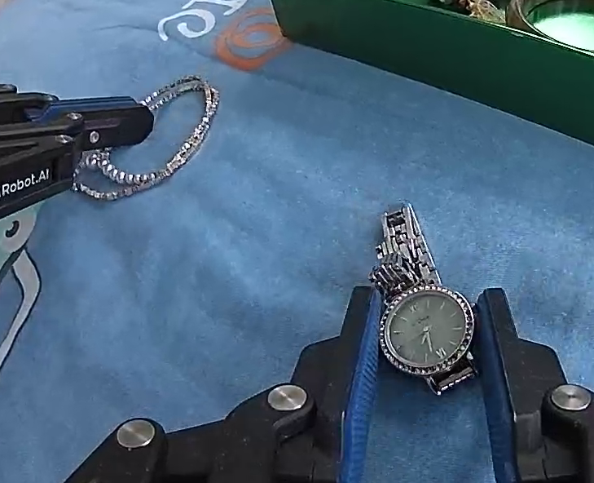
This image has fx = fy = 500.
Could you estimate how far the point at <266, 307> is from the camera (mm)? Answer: The depth is 149 millimetres.
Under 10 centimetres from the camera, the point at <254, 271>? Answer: no
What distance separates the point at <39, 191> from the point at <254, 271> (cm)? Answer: It comes to 8.2 centimetres.
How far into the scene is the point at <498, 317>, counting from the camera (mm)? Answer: Close to 98 millimetres.
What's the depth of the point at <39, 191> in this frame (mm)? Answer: Estimated at 160 millimetres.
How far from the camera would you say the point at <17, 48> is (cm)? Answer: Somewhere near 38.0 centimetres.
